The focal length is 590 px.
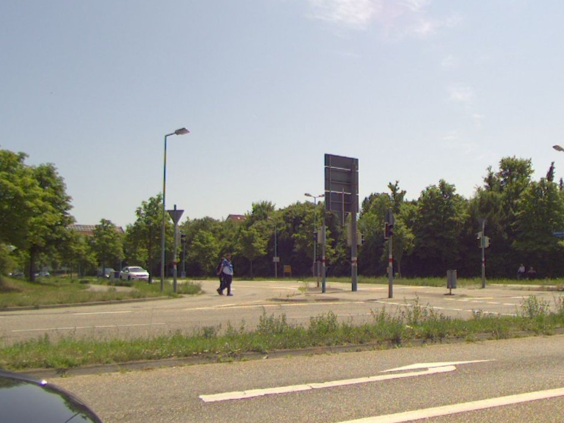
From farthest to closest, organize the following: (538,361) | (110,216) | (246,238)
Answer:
(246,238) > (110,216) > (538,361)

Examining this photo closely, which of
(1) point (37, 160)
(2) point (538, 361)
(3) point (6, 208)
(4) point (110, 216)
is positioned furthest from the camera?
(4) point (110, 216)

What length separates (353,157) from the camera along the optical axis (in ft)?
101

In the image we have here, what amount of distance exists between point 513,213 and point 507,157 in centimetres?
954

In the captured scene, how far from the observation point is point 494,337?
34.3ft

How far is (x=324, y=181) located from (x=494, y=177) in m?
43.1

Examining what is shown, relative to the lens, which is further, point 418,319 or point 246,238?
point 246,238

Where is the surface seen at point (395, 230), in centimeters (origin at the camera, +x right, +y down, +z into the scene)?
(1144, 183, 5810)

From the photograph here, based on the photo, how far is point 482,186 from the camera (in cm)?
6471

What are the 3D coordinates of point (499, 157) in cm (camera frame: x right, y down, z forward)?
(2553, -601, 6782)

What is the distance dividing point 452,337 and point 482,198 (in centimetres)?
5385

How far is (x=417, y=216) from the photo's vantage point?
6365 centimetres

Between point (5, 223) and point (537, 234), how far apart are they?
1806 inches

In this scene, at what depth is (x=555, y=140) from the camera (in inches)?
1227

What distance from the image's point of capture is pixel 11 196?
28.9 meters

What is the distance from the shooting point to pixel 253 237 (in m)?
75.7

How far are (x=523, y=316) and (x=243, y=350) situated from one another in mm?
7165

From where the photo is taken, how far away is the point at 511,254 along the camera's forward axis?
2283 inches

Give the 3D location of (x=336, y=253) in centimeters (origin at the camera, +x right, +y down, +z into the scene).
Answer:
(678, 494, 7140)

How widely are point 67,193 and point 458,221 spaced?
39.3 meters

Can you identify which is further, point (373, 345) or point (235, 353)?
point (373, 345)

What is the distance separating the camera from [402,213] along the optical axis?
217 feet

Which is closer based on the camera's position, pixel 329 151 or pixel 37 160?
pixel 329 151
